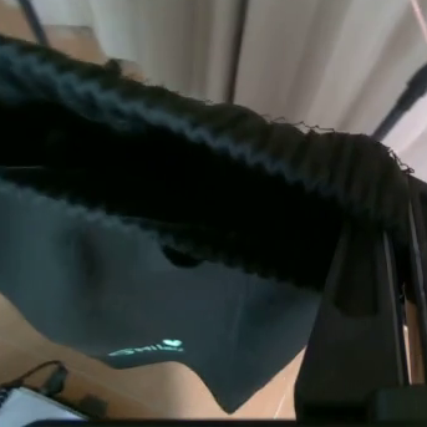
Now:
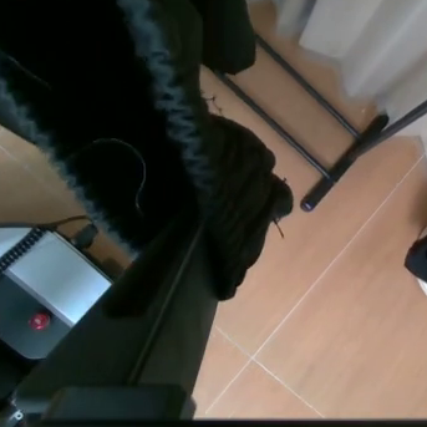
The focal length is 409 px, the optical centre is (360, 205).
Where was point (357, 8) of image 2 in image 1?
[272, 94]
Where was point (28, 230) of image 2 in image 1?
out of view
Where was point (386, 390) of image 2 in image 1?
out of view
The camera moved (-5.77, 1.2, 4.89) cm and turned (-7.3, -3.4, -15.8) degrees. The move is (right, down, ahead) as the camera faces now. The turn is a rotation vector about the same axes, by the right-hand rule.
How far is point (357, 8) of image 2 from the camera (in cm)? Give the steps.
Same point in image 1: (272, 94)
Lens distortion: small
Without the rotation = (272, 94) rotated by (7.3, 3.4, 15.8) degrees = (335, 20)
Shift in x = 335 - 357 = -22 px
Pixels from centre = 335 - 360 = -25 px
Depth = (focal length × move right - pixels from centre × move ahead) / shift = (409 × (-5.77) - (-25) × 4.89) / (-22) = (-2359.93 - (-122.25)) / (-22) = -2237.68 / (-22) = 101.7 cm
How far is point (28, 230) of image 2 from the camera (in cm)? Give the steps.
Same point in image 1: out of view, so can't triangulate
Depth by eye ≈ 74.6 cm
